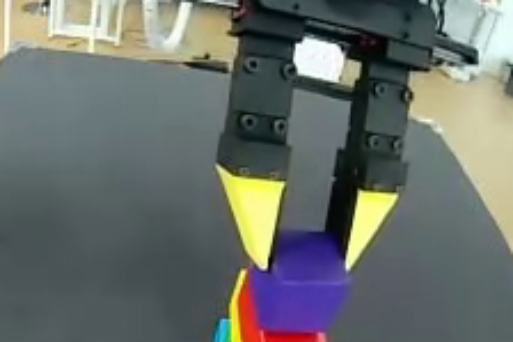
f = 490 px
<question>I'm about to grab the purple cube at (301,292). How wide is it?</question>
<answer>1.5 inches</answer>
<question>At what distance from the camera does the purple cube at (301,292) appear?</question>
<answer>7.1 inches</answer>
